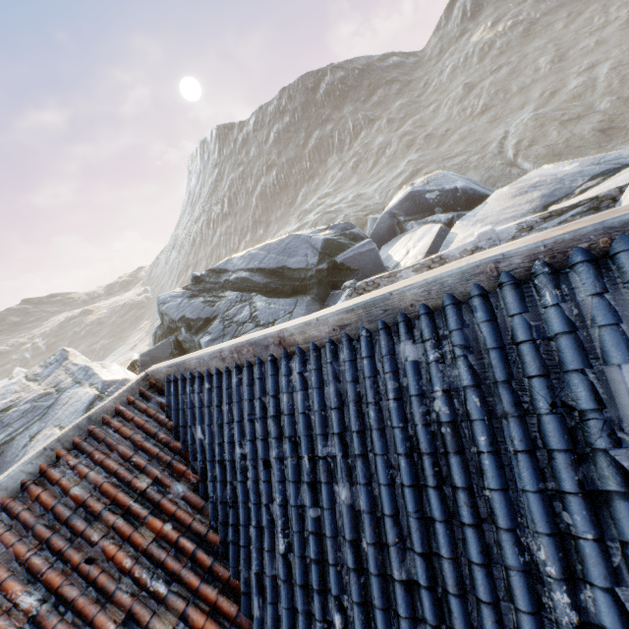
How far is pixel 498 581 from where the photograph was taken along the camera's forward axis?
1829 millimetres

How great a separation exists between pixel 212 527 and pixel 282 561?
109 cm

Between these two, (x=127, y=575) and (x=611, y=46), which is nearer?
(x=127, y=575)

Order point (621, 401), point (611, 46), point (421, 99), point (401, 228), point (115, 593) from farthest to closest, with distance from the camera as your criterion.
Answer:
1. point (421, 99)
2. point (611, 46)
3. point (401, 228)
4. point (115, 593)
5. point (621, 401)

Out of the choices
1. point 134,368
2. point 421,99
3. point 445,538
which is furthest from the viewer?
point 421,99

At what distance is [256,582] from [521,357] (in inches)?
119

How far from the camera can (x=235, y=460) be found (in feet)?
11.2

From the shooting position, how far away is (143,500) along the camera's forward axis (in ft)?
11.5

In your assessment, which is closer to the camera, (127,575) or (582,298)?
(582,298)

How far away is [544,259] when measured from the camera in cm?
188

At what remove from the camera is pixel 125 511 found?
3.39 metres

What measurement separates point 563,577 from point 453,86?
80.2 metres

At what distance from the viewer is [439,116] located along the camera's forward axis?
57219 mm

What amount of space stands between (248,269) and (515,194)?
15637 mm

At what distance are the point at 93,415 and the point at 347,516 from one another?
349 cm

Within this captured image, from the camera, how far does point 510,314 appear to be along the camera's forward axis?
6.41 ft

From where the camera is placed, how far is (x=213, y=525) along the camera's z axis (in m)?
3.44

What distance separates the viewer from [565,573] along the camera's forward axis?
164 centimetres

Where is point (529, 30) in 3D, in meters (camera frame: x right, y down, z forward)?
(38.56, -50.91, 56.47)

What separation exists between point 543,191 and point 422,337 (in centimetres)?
1827

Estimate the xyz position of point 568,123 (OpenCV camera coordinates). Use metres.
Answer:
(26.66, -20.06, 33.00)

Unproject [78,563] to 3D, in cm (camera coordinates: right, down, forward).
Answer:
(-223, 235, 296)
